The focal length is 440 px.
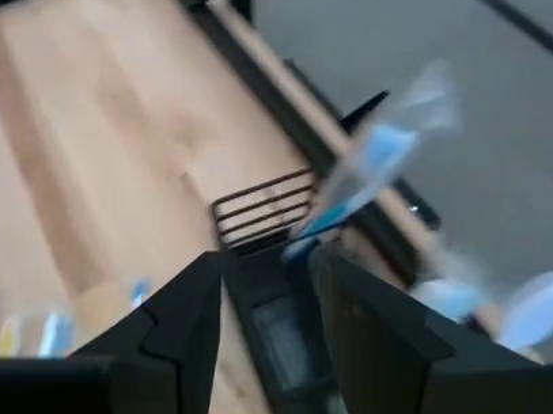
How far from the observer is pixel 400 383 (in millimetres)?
68

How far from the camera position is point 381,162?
18.7 cm

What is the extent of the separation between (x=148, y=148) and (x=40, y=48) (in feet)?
0.615

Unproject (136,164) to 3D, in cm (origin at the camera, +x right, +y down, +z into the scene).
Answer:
(-12.6, -3.8, 38.6)

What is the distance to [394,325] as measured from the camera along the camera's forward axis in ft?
0.232

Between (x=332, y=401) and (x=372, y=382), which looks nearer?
(x=372, y=382)

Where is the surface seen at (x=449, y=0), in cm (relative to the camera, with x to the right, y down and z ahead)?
(65.3, -79.1, 173.7)

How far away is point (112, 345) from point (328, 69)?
1589mm

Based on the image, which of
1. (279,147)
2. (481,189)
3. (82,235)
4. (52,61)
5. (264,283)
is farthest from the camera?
(481,189)

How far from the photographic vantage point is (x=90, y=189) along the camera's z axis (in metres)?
0.372

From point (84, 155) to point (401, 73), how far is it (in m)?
1.383

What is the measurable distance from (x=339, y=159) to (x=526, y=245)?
1.127 meters

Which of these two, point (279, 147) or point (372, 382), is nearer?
point (372, 382)

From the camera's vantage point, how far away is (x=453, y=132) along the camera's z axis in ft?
4.797

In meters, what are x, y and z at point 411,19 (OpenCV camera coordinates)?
(0.496, -0.701, 1.685)

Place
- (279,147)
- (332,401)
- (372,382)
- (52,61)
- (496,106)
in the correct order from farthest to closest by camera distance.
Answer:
(496,106)
(52,61)
(279,147)
(332,401)
(372,382)

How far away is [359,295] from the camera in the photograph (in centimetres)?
8.2

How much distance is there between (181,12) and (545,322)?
0.444m

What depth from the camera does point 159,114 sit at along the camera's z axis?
41.2 cm

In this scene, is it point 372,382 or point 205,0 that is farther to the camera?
point 205,0

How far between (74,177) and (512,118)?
1.479 meters

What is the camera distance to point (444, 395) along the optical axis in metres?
0.057

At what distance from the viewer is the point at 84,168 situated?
0.381 m
